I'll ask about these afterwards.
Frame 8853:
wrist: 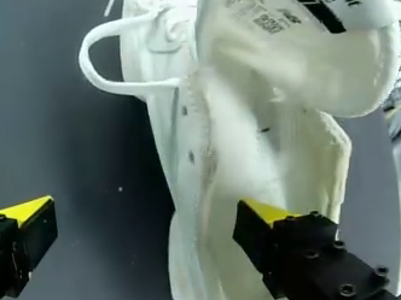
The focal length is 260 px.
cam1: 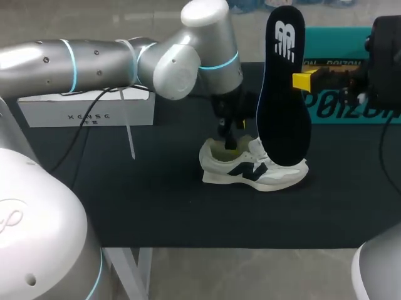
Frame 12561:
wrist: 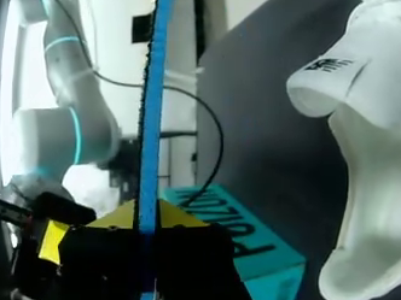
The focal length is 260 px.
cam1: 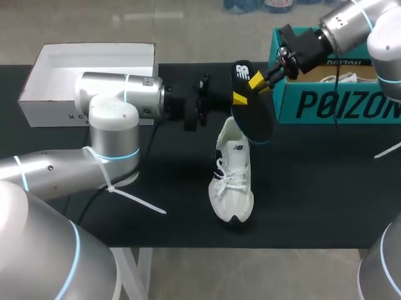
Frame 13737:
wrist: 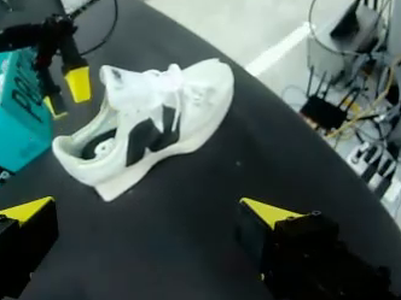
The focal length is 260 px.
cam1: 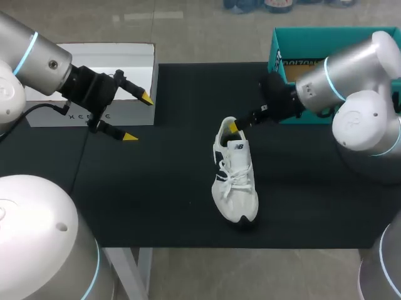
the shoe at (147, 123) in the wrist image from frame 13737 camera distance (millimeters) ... 327
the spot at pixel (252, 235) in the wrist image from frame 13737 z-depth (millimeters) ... 103
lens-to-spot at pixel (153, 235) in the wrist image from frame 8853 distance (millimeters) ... 178
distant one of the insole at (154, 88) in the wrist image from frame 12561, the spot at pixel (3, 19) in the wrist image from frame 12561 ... spot at pixel (3, 19) in the wrist image from frame 12561
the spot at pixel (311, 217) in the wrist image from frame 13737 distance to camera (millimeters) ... 87
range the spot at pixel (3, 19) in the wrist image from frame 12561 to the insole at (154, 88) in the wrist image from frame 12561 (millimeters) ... 3276
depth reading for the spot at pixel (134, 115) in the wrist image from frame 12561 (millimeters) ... 2955
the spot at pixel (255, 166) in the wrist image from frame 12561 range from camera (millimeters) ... 490
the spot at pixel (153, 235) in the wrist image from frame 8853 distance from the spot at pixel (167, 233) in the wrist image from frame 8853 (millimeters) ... 11
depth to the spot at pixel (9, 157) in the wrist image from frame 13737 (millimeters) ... 436
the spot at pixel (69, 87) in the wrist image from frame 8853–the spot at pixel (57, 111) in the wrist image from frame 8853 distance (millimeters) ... 22
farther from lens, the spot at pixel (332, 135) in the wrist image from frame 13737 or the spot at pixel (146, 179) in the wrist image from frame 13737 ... spot at pixel (332, 135) in the wrist image from frame 13737
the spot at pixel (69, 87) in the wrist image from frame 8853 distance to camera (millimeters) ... 174
